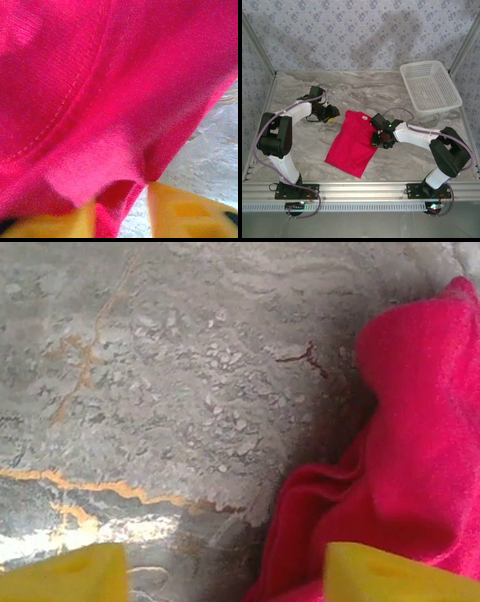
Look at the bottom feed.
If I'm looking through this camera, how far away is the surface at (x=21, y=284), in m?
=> 0.098 m
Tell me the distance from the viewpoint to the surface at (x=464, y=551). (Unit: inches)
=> 5.2 in
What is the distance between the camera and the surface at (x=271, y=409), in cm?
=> 14.6 cm
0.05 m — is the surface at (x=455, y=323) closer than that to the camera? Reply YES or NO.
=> NO
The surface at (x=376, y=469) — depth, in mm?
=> 133 mm
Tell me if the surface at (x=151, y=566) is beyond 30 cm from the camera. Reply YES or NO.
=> NO
